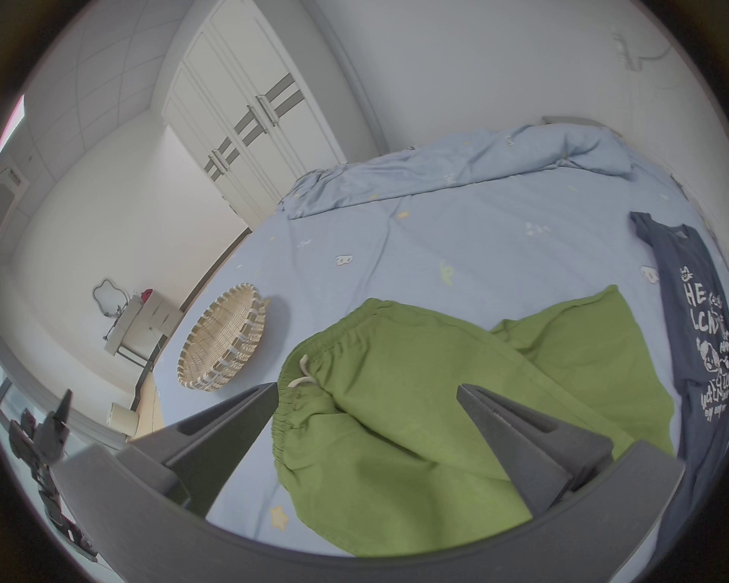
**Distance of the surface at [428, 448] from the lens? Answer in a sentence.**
From the lens, the surface at [428, 448] is about 15.1 cm away.

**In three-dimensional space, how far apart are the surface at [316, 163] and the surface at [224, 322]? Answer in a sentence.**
The distance separating the surface at [316, 163] and the surface at [224, 322] is roughly 114.4 cm.

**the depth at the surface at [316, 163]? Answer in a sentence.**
Looking through the camera, the surface at [316, 163] is about 114.5 cm away.

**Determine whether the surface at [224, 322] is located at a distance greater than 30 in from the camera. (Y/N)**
N

